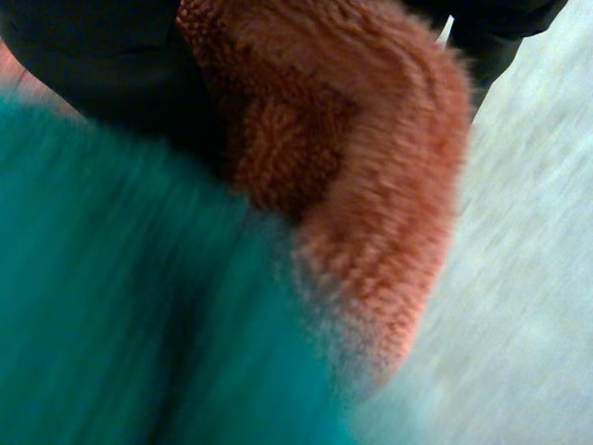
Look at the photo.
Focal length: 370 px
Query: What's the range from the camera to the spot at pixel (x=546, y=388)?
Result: Around 471 mm.
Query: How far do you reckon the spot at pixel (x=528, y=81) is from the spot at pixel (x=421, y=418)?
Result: That's roughly 478 mm.
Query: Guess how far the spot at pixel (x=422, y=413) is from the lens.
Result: Maybe 477 mm.
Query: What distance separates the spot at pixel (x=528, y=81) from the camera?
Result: Its depth is about 497 mm.
